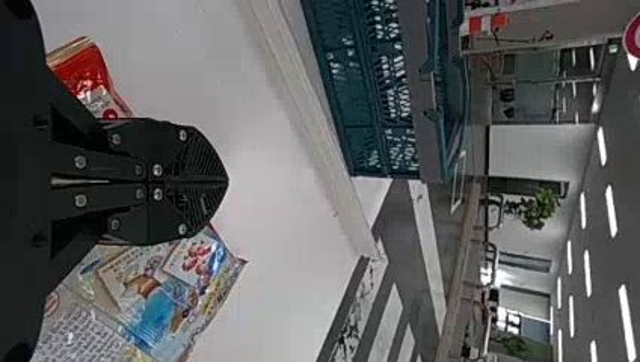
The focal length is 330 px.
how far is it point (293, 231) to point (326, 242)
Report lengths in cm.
About 9.5 centimetres
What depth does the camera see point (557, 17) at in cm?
About 456.2 centimetres
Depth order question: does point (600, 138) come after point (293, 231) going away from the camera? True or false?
True
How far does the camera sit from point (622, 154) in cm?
About 597.0 centimetres
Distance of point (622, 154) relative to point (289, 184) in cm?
About 783.0 centimetres
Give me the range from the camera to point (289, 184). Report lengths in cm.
About 42.3 centimetres
